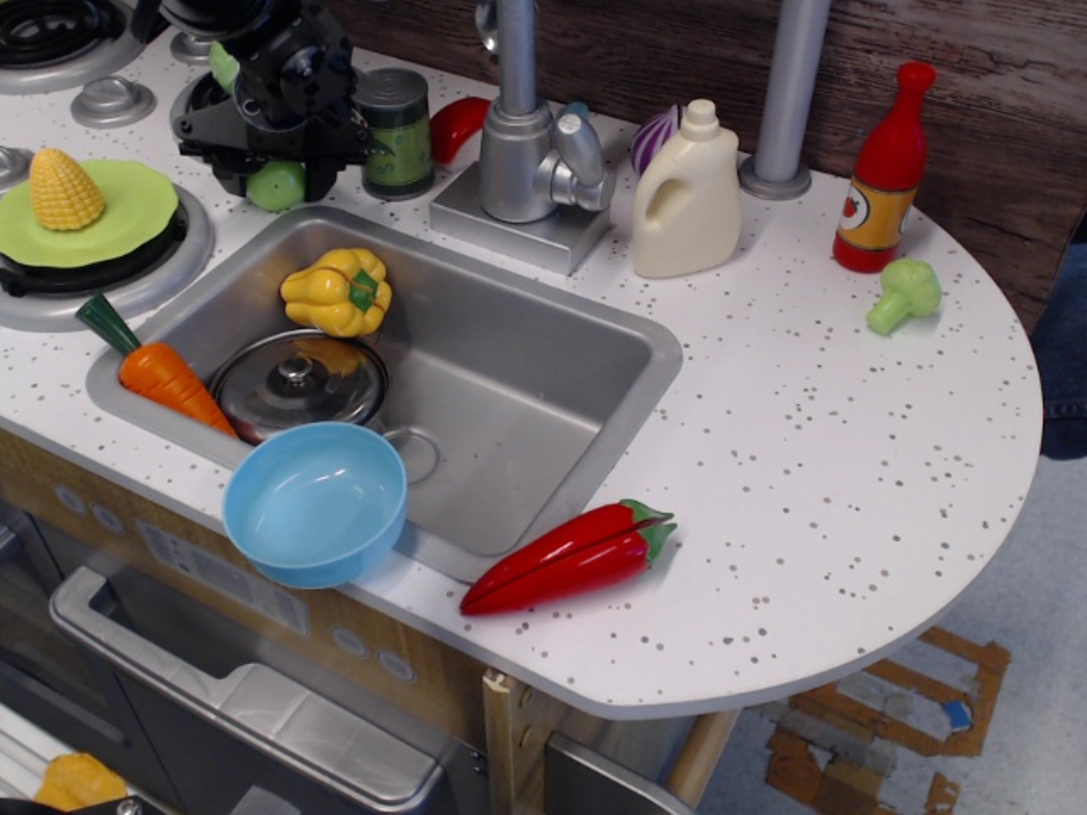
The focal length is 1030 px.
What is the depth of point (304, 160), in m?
0.578
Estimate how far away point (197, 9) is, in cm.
36.7
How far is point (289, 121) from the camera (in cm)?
50.8
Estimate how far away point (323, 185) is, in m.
0.592
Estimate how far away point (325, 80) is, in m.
0.474
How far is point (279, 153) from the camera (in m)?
0.551
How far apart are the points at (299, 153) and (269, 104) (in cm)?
6.3
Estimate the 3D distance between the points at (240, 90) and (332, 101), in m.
0.046
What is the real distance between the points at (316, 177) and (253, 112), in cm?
7.7
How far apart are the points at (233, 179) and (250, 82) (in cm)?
9.3
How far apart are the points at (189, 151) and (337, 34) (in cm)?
12.5
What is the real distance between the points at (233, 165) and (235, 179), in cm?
1.5
